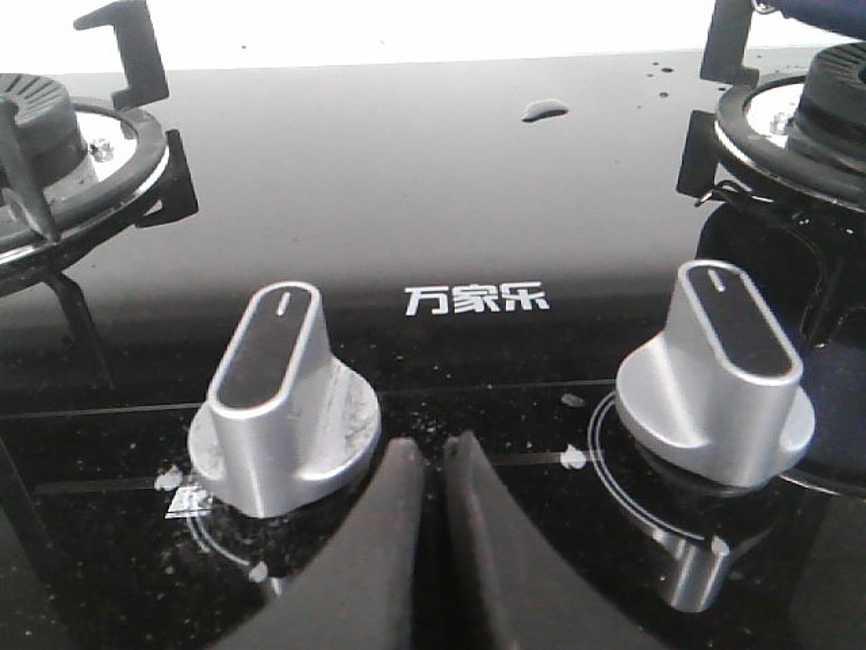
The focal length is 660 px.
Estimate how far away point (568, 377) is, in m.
0.190
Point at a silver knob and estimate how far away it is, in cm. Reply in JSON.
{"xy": [711, 396], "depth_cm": 13.4}
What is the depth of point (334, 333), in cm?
21.1
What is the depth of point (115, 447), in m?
0.176
